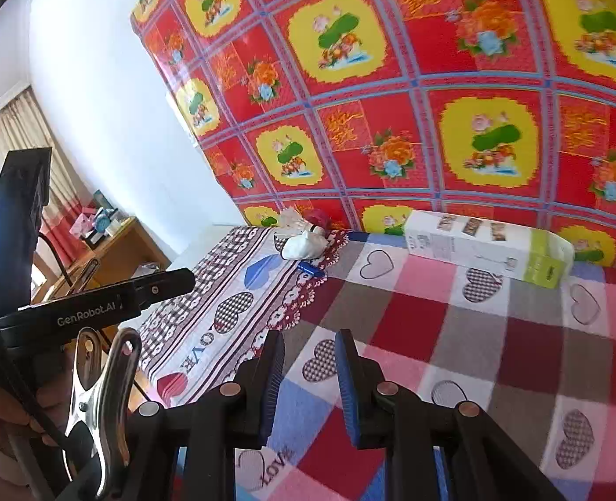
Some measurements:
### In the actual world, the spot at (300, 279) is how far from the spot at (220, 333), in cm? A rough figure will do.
15 centimetres

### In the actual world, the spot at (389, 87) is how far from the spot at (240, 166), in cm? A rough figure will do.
32 centimetres

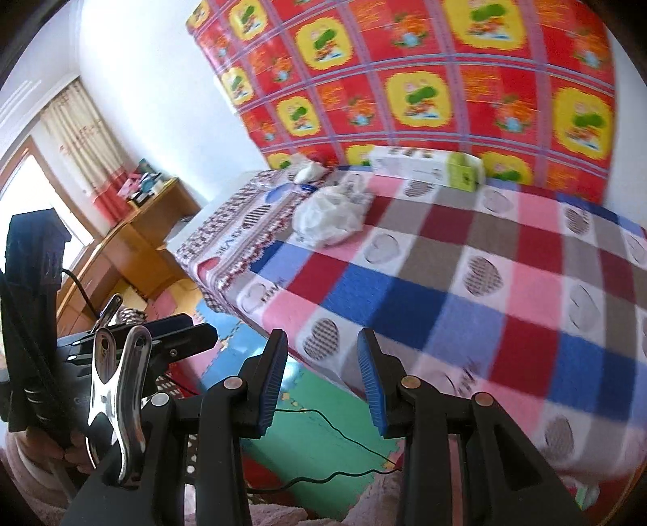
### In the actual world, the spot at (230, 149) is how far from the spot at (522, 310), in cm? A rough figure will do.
94 centimetres

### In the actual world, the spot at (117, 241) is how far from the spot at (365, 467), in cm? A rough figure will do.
230 centimetres

